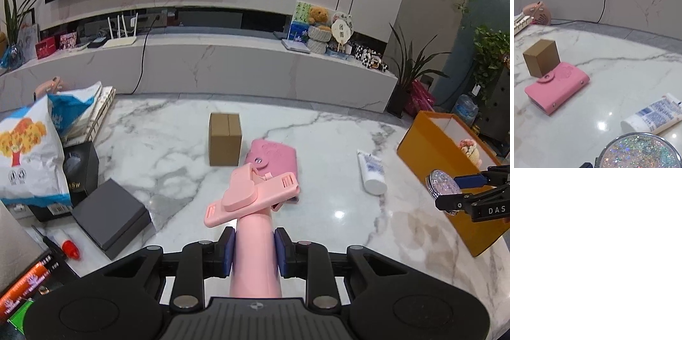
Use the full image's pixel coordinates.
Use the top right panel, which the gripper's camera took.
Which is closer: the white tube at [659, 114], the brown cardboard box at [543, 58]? The white tube
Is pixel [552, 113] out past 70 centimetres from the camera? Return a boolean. False
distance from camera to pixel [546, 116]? Approx. 32.0 centimetres
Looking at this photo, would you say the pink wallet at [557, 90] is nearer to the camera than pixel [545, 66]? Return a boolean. True
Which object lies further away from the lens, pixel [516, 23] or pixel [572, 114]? Pixel [516, 23]
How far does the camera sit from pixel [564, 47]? Approx. 47.6 centimetres
